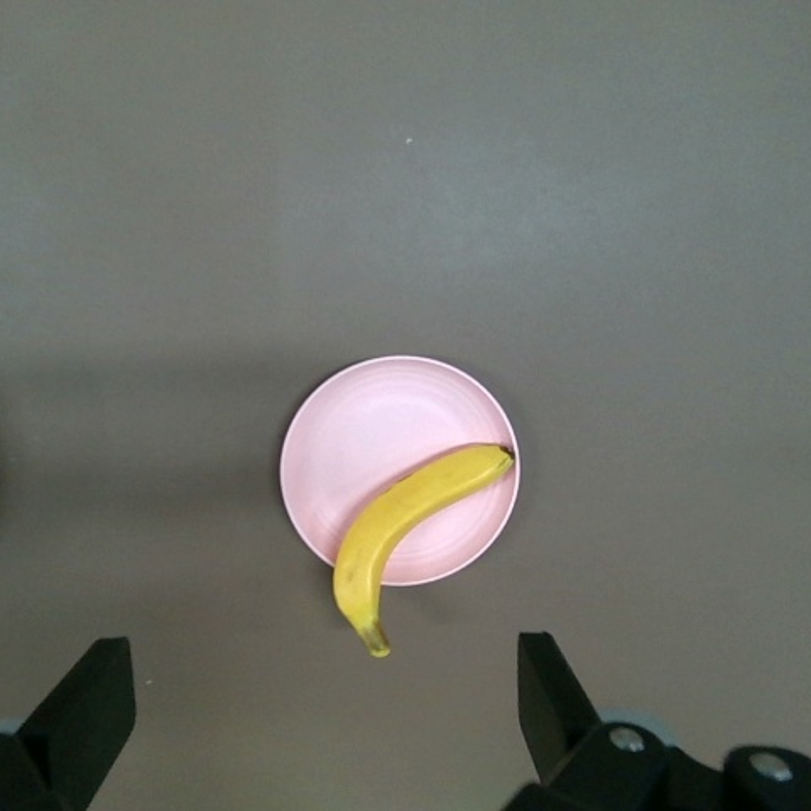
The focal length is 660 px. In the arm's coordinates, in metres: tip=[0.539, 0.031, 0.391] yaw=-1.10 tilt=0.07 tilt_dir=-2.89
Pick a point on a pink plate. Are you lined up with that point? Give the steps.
Pink plate: at (386, 414)
Spot straight below the gripper: (358, 397)
Gap right in the picture ≈ 0.023 m
Gap up in the picture ≈ -0.015 m
Picture right, in the arm's axes = (cos(yaw), sin(yaw)) = (cos(-1.10), sin(-1.10)) = (0.454, -0.891)
Picture up, in the arm's axes = (-sin(yaw), cos(yaw)) = (0.891, 0.454)
Move = gap right · picture right + gap up · picture up = 0.023 · (0.454, -0.891) + (-0.015) · (0.891, 0.454) = (-0.003, -0.027) m
Target = tip + move = (0.539, 0.031) + (-0.003, -0.027) = (0.536, 0.004) m
Length of the move = √((-0.003)² + (-0.027)²) = 0.027 m
Lined up (within 0.02 m)? 0.027 ≥ 0.02, so no
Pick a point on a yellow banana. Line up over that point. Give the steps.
Yellow banana: at (468, 468)
Spot straight below the gripper: (358, 397)
Gap right in the picture ≈ 0.089 m
Gap up in the picture ≈ -0.057 m
Picture right, in the arm's axes = (cos(yaw), sin(yaw)) = (cos(-1.10), sin(-1.10)) = (0.454, -0.891)
Picture up, in the arm's axes = (-sin(yaw), cos(yaw)) = (0.891, 0.454)
Move = gap right · picture right + gap up · picture up = 0.089 · (0.454, -0.891) + (-0.057) · (0.891, 0.454) = (-0.010, -0.105) m
Target = tip + move = (0.539, 0.031) + (-0.010, -0.105) = (0.529, -0.074) m
Length of the move = √((-0.010)² + (-0.105)²) = 0.105 m
Lined up before moving (within 0.02 m)? 0.105 ≥ 0.02, so no
